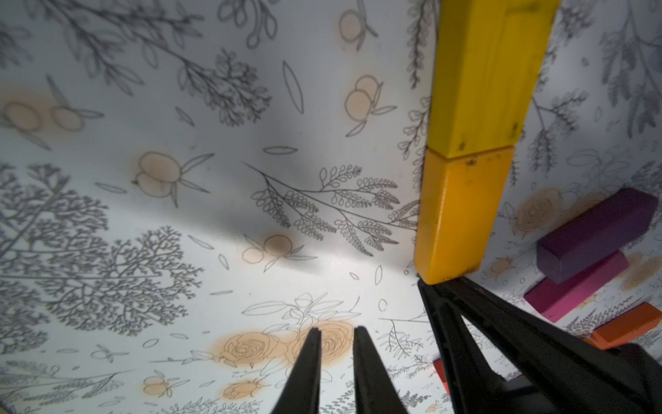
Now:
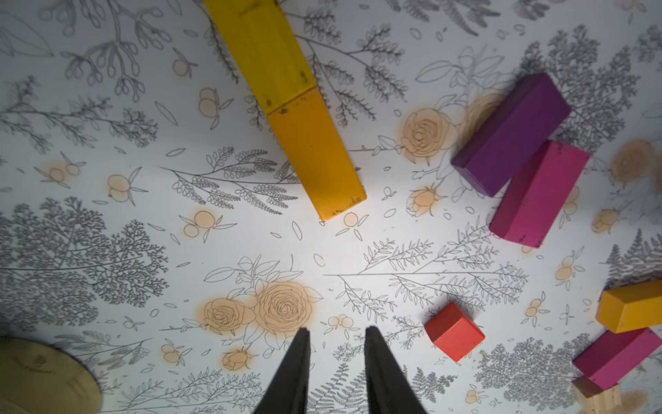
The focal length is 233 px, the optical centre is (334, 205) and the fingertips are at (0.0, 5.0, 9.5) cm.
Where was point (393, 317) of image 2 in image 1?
[414, 355]
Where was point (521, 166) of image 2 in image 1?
[591, 264]
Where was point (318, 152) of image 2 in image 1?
[469, 216]
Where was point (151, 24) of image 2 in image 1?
out of view
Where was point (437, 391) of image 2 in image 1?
[411, 406]
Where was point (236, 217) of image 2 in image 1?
[320, 250]
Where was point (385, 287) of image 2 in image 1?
[423, 332]
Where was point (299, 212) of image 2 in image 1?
[391, 257]
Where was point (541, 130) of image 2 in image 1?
[621, 241]
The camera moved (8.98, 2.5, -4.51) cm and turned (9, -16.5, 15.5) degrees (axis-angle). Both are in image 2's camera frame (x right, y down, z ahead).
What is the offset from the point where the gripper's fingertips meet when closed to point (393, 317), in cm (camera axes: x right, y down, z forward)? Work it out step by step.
In image 1: (414, 355)
Lens distortion: small
Without the rotation = (414, 355) rotated by (-9, 16.5, -15.5) degrees = (579, 404)
Disparity in x = 579 - 393 = 186 px
Pixels from centre = 579 - 334 = 245 px
Depth = (focal length × move right - pixels from centre × move ahead) / disparity = (233 × 8.98 - 245 × (-4.51)) / 186 = (2092.34 - (-1104.95)) / 186 = 3197.29 / 186 = 17.2 cm
Right of the camera ≈ 4.4 cm
Down from the camera ≈ 7.7 cm
From the fingertips = (right, down, depth) - fingertips = (4.4, 7.7, 17.2) - (0.0, 5.0, 9.5) = (4.4, 2.7, 7.7) cm
Would closing now pinch that exact spot? no
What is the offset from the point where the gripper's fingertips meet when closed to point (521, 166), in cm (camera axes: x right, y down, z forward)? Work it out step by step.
In image 1: (591, 264)
Lens distortion: small
Without the rotation = (591, 264) rotated by (-9, 16.5, -15.5) degrees = (858, 221)
Disparity in x = 858 - 521 = 337 px
Pixels from centre = 858 - 334 = 524 px
Depth = (focal length × move right - pixels from centre × move ahead) / disparity = (233 × 8.98 - 524 × (-4.51)) / 337 = (2092.34 - (-2363.24)) / 337 = 4455.58 / 337 = 13.2 cm
Right of the camera = (x - centre x) × depth / focal length = (521 - 334) × 13.2 / 233 = 10.6 cm
Down from the camera = (y - centre y) × depth / focal length = (166 - 205) × 13.2 / 233 = -2.2 cm
From the fingertips = (right, down, depth) - fingertips = (10.6, -2.2, 13.2) - (0.0, 5.0, 9.5) = (10.6, -7.2, 3.7) cm
Would closing now pinch that exact spot? no
